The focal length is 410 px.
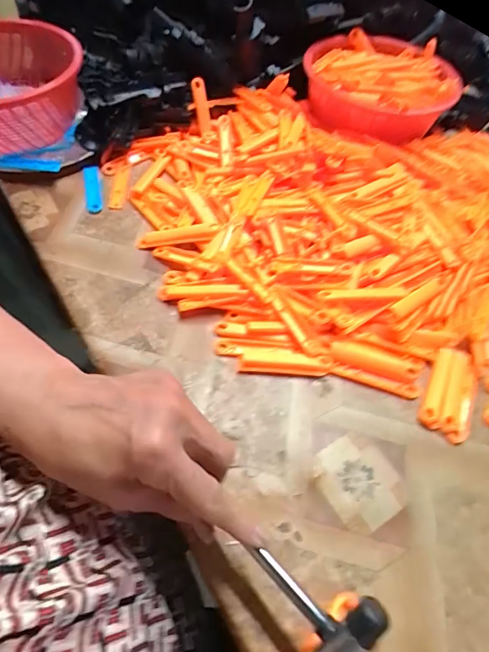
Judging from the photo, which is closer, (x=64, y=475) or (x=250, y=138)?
(x=64, y=475)

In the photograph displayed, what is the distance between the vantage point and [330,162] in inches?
16.78

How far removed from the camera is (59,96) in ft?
1.518

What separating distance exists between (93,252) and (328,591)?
35.2 centimetres

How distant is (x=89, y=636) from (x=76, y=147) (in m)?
0.453

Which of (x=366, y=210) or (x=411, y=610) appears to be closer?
(x=411, y=610)

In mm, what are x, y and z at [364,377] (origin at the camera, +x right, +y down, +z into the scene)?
(102, 44, 347)

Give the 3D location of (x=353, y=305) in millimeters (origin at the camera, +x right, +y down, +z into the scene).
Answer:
(97, -18, 365)

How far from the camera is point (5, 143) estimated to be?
44.1 centimetres

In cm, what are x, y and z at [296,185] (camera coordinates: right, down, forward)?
(5.6, -15.2, 44.3)

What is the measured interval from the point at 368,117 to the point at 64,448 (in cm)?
44.4

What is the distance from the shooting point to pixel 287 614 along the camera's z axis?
0.253m

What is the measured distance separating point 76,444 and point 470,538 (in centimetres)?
26.8

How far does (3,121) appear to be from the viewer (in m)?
0.414

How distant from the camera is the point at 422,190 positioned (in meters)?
0.432

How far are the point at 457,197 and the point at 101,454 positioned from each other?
16.97 inches

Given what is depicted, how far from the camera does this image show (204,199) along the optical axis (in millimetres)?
439

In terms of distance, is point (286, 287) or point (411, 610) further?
point (286, 287)

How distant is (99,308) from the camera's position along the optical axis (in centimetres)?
37.1

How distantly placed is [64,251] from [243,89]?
12.06 inches

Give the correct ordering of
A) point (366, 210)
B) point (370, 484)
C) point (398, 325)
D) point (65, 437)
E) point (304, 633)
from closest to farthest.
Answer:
point (65, 437)
point (304, 633)
point (370, 484)
point (398, 325)
point (366, 210)

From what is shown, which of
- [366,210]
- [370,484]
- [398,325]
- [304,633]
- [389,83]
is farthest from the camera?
[389,83]

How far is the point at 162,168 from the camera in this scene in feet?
1.565
